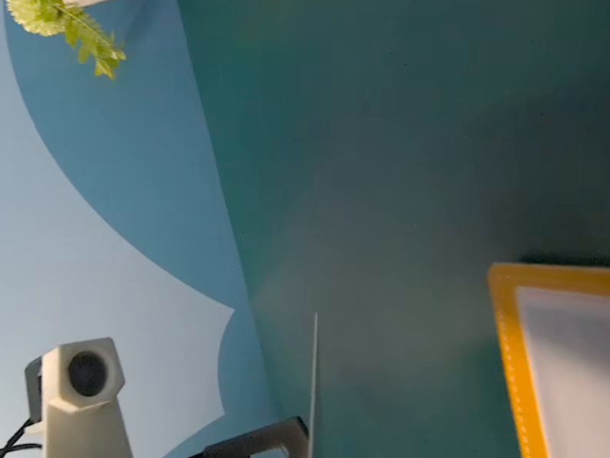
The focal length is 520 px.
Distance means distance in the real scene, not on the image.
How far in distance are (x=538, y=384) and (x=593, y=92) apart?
0.240ft

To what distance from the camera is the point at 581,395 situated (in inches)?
5.13

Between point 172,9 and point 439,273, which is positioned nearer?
point 439,273

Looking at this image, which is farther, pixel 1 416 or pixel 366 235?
pixel 1 416

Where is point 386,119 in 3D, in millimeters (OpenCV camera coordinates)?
(31, -40, 206)

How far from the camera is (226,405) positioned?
68.1 centimetres

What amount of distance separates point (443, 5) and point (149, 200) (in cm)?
54.2

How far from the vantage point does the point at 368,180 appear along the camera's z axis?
23.4cm

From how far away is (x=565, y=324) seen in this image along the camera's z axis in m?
0.13

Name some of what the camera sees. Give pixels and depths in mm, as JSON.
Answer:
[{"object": "card holder", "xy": [523, 405], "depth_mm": 154}]

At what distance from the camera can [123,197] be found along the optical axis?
2.085 ft

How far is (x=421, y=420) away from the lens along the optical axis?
24.1 centimetres

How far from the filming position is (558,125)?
0.415ft

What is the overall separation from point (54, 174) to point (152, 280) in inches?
6.55

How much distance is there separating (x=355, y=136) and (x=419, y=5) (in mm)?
75

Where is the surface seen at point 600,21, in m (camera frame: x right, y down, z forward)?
(0.061, -0.040, 0.110)

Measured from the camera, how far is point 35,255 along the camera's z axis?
2.002ft

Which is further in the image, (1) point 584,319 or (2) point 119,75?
(2) point 119,75
